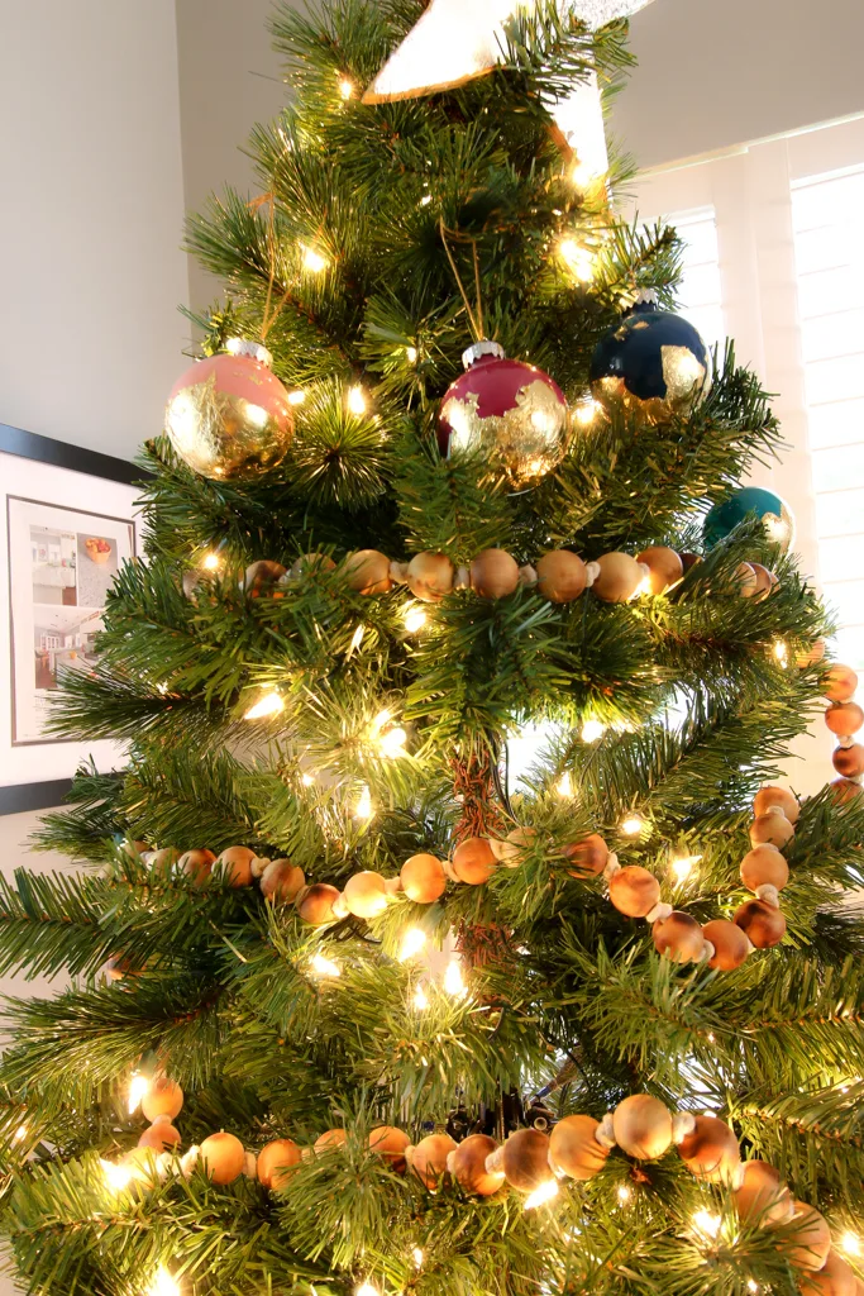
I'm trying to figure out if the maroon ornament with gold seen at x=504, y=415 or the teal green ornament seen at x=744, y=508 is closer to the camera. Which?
maroon ornament with gold
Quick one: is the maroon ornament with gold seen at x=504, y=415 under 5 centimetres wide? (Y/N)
N
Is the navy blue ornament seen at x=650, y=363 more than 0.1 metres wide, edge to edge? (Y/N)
N
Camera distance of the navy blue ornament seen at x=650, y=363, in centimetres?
69.2
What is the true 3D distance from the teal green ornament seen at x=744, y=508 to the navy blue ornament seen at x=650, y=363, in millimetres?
198
